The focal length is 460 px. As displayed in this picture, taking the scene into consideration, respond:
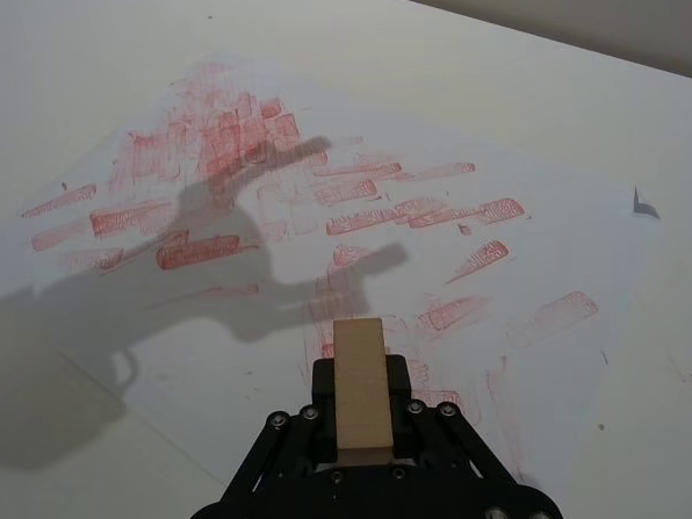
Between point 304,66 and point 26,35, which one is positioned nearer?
point 304,66

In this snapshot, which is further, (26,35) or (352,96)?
(26,35)

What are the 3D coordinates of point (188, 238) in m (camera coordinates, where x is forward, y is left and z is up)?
(0.232, 0.080, 0.011)

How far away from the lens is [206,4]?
1.144 feet

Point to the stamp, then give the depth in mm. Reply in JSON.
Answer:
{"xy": [360, 360], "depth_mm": 151}

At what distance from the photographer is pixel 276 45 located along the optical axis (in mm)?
313

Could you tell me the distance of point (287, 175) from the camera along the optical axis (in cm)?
25.1

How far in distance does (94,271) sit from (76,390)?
6.0 cm

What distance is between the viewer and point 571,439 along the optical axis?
17.0cm

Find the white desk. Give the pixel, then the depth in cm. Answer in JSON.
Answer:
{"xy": [95, 47], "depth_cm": 33.1}

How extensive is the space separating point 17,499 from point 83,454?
0.084ft

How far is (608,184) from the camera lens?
0.231m

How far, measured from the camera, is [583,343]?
0.189 meters

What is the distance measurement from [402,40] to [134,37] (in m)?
0.196

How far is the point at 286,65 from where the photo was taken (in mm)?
301

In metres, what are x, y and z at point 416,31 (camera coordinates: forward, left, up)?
(0.310, -0.048, 0.156)

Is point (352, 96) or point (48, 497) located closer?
point (48, 497)

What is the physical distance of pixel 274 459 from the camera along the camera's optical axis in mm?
133

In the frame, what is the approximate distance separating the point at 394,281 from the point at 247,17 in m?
0.245
